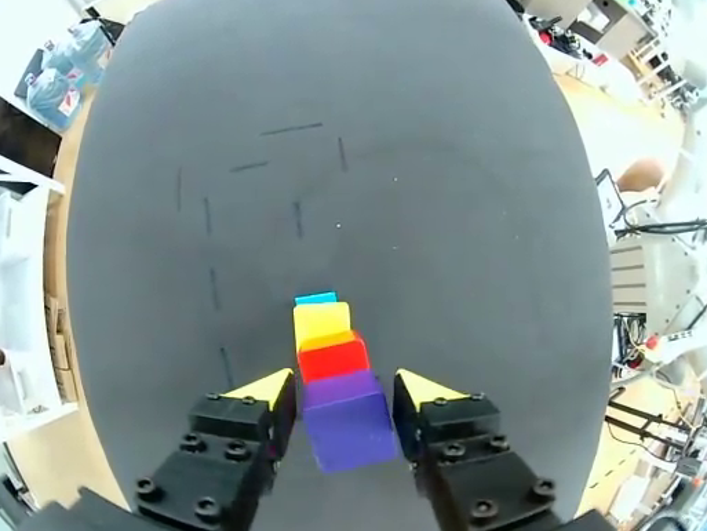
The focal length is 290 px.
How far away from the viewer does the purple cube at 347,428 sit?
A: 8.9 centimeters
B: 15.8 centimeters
A
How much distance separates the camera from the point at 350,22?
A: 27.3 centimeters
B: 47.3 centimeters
A
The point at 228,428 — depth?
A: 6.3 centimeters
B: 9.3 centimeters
A
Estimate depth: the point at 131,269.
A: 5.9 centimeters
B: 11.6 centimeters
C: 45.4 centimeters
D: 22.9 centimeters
D
